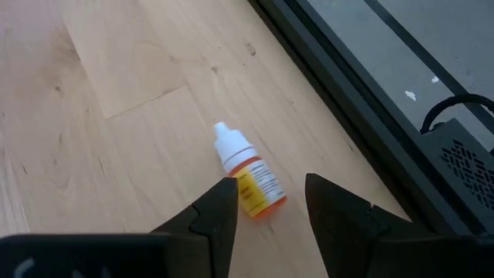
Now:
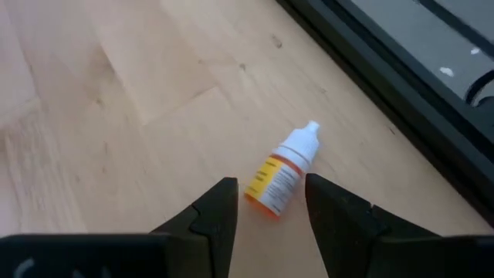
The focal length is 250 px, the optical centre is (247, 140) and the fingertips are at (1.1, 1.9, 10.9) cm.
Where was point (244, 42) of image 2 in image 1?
[218, 45]
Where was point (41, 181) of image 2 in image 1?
out of view
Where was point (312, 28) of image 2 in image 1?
[286, 41]
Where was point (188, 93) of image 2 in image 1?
[155, 91]
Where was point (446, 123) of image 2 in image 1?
[398, 146]
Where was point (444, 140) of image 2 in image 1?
[396, 162]
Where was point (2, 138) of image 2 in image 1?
out of view
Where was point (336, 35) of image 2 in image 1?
[307, 50]
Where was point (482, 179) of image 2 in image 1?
[424, 201]
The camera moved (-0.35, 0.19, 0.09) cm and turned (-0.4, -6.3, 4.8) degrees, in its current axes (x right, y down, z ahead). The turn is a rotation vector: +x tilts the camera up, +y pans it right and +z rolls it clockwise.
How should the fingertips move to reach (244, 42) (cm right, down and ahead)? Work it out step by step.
In image 1: (218, 45)
Lens distortion: small
Without the rotation = (218, 45) rotated by (0.4, 6.3, -4.8) degrees = (238, 45)
Parallax in x = 238 - 244 = -6 px, too small to triangulate
Estimated depth ≈ 15.0 cm
Right of the camera = (x - centre x) · depth / focal length = (244 - 247) · 15.0 / 250 = -0.2 cm
Down from the camera = (y - centre y) · depth / focal length = (42 - 140) · 15.0 / 250 = -5.9 cm
From the fingertips = (right, down, depth) - fingertips = (-0.2, -5.9, 15.0) - (1.1, 1.9, 10.9) = (-1.3, -7.8, 4.1) cm
If I closed now, would that point be between the fingertips? no
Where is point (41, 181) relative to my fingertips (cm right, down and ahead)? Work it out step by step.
In image 1: out of view, so can't triangulate
Estimated depth ≈ 12.9 cm
Right of the camera ≈ -10.8 cm
Down from the camera ≈ 2.2 cm
From the fingertips = (right, down, depth) - fingertips = (-10.8, 2.2, 12.9) - (1.1, 1.9, 10.9) = (-11.9, 0.3, 2.0) cm
If I closed now, would that point be between the fingertips? no
